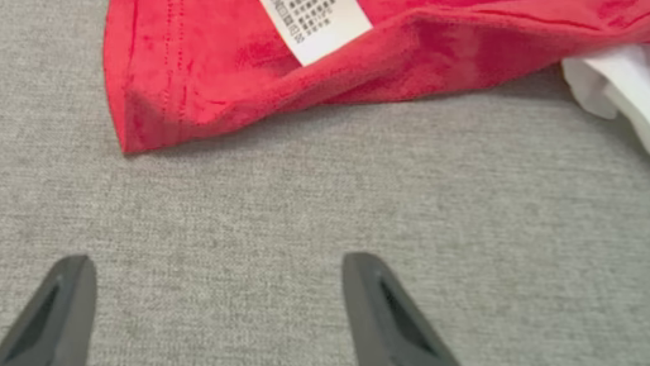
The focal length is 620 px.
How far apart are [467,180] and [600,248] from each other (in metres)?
0.040

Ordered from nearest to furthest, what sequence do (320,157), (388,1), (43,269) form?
(43,269), (320,157), (388,1)

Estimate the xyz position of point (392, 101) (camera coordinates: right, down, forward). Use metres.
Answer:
(0.022, -0.026, 0.215)

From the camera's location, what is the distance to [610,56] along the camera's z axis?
21.3 centimetres

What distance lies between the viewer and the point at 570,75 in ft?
0.719

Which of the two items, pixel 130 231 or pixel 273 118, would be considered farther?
pixel 273 118

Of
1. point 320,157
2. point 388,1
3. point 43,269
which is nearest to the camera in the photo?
point 43,269

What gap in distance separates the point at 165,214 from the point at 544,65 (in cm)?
13.5

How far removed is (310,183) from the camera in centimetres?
18.4

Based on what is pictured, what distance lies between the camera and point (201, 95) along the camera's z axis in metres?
0.185

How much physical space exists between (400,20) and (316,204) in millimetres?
63

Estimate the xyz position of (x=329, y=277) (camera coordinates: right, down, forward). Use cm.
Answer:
(0.1, 2.5, 16.2)

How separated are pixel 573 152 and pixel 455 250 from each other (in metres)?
0.060

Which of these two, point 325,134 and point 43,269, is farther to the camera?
point 325,134

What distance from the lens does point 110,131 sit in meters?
0.189

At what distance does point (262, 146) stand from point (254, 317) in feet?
0.197

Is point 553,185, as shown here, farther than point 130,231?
Yes

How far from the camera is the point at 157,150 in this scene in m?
0.185

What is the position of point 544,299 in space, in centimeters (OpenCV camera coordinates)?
(5.6, 3.0, 16.7)

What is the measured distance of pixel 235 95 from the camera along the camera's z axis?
186mm

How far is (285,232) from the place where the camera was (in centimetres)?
17.0

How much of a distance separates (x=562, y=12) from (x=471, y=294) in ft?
0.334

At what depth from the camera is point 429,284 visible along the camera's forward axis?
165 millimetres
